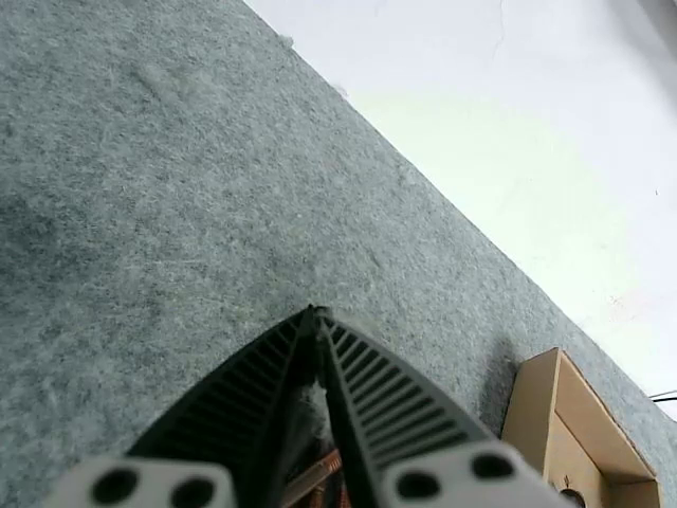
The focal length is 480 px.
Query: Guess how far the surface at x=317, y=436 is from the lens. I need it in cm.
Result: approx. 22.3 centimetres
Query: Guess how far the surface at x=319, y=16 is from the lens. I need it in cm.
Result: approx. 39.1 centimetres
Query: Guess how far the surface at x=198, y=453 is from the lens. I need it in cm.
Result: approx. 8.3 centimetres
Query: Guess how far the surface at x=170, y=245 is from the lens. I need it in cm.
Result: approx. 22.5 centimetres
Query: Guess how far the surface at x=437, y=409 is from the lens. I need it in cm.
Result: approx. 9.0 centimetres
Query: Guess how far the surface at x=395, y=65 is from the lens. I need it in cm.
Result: approx. 40.7 centimetres
